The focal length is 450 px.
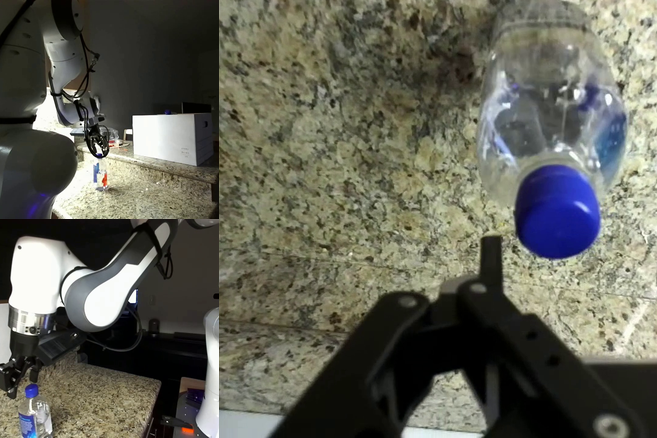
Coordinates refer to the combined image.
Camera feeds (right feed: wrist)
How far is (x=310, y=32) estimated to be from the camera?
30.3cm

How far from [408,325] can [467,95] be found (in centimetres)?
23.5

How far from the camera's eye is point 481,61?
29.7 cm

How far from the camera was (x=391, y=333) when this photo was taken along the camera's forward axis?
10.6 centimetres

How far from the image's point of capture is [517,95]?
0.172 m

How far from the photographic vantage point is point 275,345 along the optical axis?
362 millimetres

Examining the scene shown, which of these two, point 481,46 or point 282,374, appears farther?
point 282,374

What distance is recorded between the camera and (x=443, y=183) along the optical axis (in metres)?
0.367

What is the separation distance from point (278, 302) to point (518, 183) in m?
0.301

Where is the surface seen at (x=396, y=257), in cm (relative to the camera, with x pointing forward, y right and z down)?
(43.0, -3.8, 3.6)

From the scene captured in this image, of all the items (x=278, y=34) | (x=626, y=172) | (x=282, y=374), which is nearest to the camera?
(x=278, y=34)

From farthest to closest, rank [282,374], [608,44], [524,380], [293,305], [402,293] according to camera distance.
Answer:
[293,305], [282,374], [608,44], [402,293], [524,380]

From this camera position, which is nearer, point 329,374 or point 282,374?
point 329,374

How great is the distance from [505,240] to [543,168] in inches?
9.67

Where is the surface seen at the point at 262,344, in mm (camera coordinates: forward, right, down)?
(362, -131, 95)

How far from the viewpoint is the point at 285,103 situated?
340 millimetres

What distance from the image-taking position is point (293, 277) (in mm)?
426

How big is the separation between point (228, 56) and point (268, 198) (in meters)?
0.121

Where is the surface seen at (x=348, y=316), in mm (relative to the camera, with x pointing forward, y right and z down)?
(397, -75, 84)

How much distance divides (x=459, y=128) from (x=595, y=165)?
17.9cm

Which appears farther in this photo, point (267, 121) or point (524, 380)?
point (267, 121)

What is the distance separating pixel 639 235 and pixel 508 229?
4.57 inches

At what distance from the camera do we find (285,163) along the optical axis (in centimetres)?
37.6
